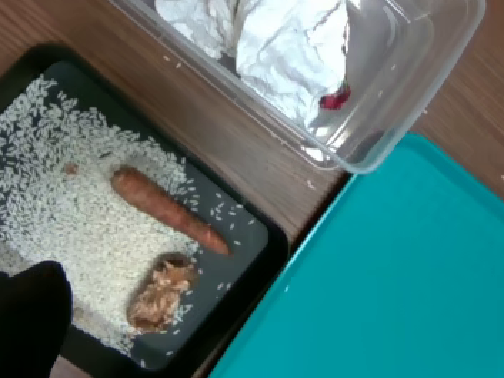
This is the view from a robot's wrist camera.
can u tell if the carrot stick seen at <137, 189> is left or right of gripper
Left, that's it.
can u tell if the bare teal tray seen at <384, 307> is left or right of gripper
Right, that's it.
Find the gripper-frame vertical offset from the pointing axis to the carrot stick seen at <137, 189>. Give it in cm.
For the arm to point straight at the carrot stick seen at <137, 189>, its up/down shift in the tool frame is 14.5 cm down.
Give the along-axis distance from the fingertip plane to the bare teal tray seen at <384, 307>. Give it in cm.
Estimated 26.8 cm.
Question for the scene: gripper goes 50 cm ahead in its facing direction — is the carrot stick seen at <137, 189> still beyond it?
no
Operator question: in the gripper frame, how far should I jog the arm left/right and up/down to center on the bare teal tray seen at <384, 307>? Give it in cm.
Shift 9.2 cm to the right and 30.0 cm down.
